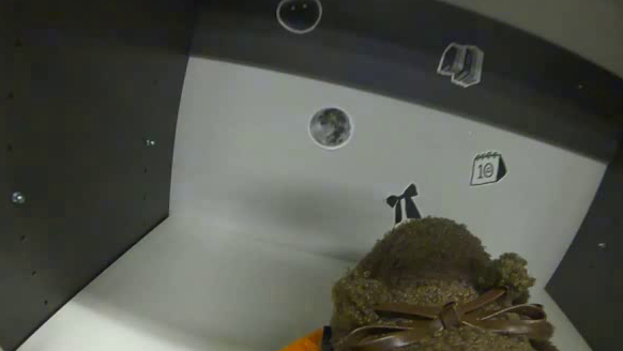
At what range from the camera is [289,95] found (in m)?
0.311

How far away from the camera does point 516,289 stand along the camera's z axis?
0.392ft

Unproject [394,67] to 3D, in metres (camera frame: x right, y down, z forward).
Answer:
(0.072, -0.110, 0.287)

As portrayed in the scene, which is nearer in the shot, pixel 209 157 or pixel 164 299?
pixel 164 299

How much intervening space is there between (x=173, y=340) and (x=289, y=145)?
222 mm

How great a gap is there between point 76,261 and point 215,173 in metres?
0.183

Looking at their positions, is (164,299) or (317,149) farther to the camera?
(317,149)

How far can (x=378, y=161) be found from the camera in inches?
12.74

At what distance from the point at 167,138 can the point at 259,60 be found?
0.121 meters

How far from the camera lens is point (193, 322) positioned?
0.722ft

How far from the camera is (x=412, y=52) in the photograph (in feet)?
0.915

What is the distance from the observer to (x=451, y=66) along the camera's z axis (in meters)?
0.278

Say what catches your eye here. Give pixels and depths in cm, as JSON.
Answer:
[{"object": "fuzzy brown shoe", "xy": [444, 310], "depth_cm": 11.4}]

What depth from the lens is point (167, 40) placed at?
24.5 cm

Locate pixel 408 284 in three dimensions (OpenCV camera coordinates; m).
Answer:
(0.040, 0.052, 0.134)

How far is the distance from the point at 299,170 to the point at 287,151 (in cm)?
2.5

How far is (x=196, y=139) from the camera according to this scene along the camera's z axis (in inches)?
13.38
